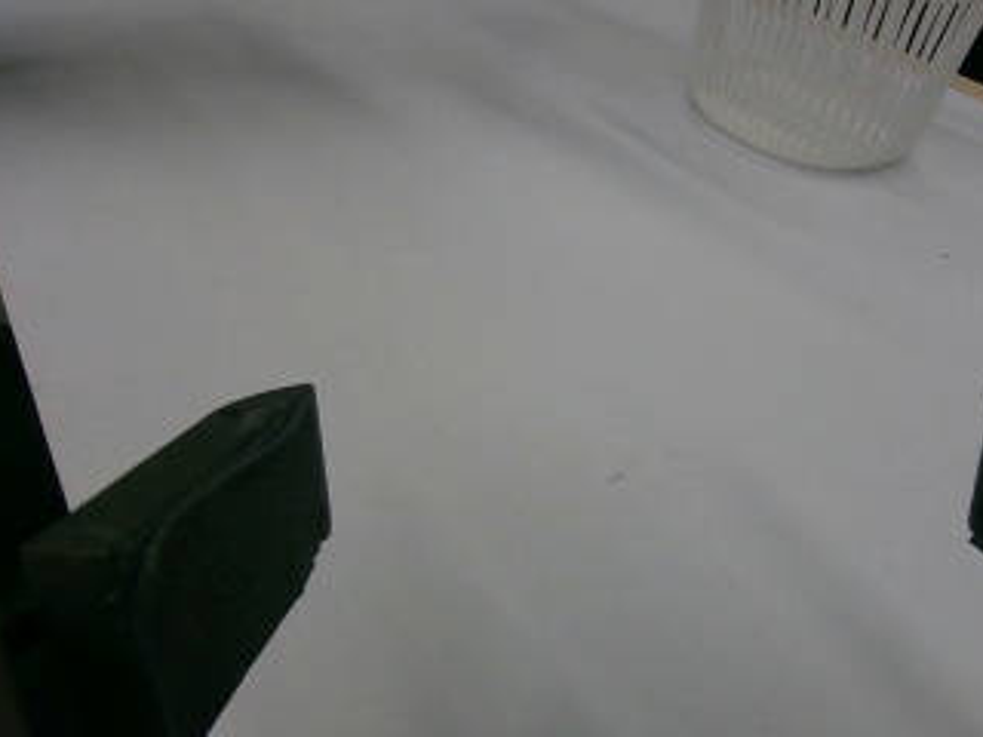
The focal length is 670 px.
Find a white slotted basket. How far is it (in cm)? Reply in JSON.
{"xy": [821, 72], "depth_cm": 29.9}
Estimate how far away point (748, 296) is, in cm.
25.1
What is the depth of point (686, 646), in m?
0.15
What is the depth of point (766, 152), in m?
0.33
